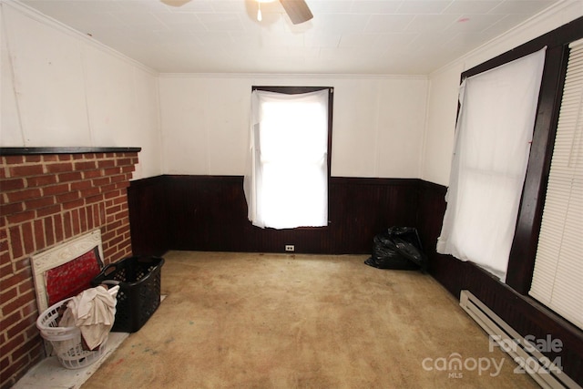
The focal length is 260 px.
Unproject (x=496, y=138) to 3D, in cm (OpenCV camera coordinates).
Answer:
(156, -42, 198)

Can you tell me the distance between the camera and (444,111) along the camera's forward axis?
287cm

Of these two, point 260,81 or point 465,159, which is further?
point 260,81

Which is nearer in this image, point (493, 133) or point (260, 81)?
point (493, 133)

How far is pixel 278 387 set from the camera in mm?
1592

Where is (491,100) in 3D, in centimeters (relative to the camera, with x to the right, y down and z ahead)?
(157, -73, 203)

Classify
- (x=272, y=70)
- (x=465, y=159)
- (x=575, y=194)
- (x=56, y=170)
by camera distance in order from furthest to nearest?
(x=272, y=70), (x=465, y=159), (x=56, y=170), (x=575, y=194)

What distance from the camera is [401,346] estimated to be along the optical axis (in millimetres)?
1929

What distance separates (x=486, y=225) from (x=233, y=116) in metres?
2.93

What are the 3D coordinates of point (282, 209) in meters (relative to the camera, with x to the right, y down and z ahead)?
(-0.11, 0.20, 3.37)

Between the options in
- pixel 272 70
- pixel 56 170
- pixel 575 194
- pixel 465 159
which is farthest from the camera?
pixel 272 70

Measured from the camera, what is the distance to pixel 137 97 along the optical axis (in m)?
2.94

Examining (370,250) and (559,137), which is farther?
(370,250)

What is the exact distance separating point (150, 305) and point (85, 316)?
61cm

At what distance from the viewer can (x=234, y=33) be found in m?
2.09

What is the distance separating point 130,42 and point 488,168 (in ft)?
10.5

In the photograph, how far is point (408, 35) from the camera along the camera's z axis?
209 cm

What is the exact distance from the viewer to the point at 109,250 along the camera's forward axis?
247 cm

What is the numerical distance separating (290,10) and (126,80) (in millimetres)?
2240

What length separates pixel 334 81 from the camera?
10.6 ft

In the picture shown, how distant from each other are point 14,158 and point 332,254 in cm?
317

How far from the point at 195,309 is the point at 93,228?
114 cm

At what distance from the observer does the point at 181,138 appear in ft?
11.3
